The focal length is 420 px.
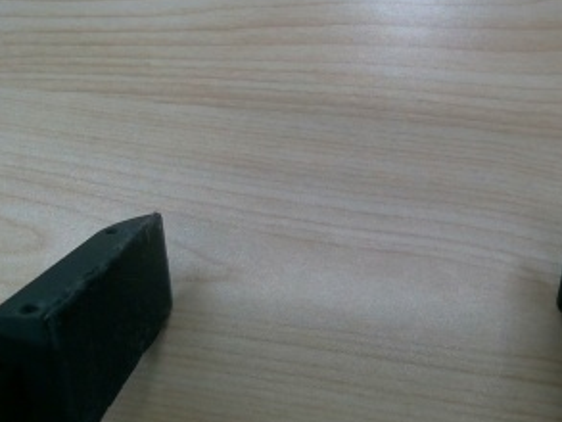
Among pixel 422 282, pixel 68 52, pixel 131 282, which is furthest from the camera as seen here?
pixel 68 52

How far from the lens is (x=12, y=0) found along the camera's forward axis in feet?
0.52

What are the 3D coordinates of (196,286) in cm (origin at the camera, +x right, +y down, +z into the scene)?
(-2.0, 1.8, 10.2)

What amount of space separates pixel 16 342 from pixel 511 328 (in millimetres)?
92

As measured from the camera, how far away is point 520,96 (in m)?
0.12

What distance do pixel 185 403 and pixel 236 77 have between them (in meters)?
0.09

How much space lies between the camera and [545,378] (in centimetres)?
8.3

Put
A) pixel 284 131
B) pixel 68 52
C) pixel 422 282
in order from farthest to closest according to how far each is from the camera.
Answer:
1. pixel 68 52
2. pixel 284 131
3. pixel 422 282

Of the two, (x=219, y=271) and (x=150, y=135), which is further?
(x=150, y=135)

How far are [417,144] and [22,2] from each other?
147 mm

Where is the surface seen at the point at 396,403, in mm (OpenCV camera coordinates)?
(24, 41, 86)

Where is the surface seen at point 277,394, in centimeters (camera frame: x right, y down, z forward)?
(-0.1, 3.9, 8.9)

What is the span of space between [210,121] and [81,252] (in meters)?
0.06

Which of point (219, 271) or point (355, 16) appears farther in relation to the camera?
point (355, 16)

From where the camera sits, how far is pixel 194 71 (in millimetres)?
133

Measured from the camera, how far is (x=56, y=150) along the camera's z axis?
124mm

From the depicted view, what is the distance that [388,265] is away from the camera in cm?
9.9

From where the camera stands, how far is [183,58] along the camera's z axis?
0.448ft

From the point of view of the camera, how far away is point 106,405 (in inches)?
2.67

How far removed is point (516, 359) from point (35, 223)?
121 mm

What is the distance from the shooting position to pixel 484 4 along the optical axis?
5.36 inches

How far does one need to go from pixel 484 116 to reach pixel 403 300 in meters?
0.06

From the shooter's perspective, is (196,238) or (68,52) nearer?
(196,238)
